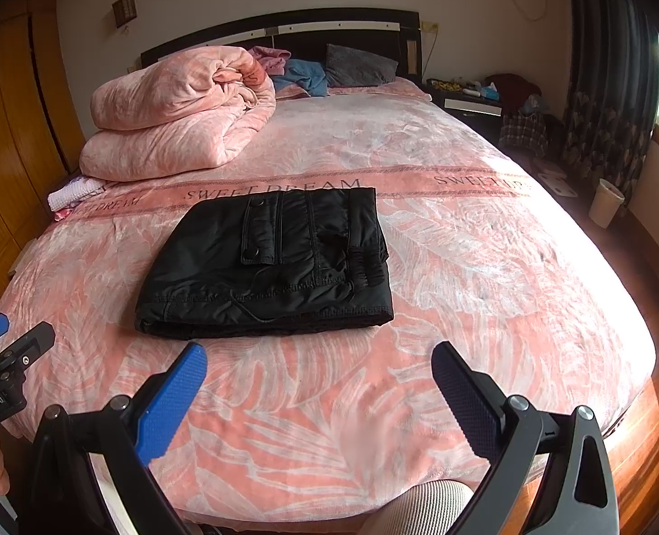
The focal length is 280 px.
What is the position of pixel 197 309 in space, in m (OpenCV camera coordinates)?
(-0.144, 0.046, 0.277)

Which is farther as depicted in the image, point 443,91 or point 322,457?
point 443,91

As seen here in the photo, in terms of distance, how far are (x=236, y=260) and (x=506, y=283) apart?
38.8 centimetres

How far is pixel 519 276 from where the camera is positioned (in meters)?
0.369

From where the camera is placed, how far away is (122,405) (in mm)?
60

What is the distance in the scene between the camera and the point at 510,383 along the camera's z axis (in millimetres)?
255

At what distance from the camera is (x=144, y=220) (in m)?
0.538

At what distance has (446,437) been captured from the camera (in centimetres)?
22.0

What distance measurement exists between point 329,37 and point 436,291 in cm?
176.8

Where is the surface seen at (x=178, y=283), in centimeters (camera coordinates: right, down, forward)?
(-18.1, 1.9, 30.0)

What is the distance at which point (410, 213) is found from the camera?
48.7 centimetres

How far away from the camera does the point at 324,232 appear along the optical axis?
1.096 feet

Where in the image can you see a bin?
[606, 203]

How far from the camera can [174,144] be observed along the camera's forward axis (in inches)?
24.87

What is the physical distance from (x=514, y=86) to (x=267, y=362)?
219.8 centimetres

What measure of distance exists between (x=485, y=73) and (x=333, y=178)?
1893 millimetres

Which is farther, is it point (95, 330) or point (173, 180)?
point (173, 180)

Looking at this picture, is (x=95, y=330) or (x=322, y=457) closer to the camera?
(x=322, y=457)
